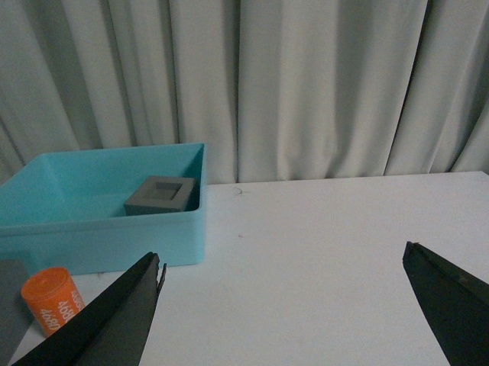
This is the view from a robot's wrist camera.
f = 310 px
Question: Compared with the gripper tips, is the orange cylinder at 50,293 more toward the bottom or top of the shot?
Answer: bottom

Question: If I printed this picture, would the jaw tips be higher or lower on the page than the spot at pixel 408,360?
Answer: higher

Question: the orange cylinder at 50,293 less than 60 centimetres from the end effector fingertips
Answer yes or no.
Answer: yes

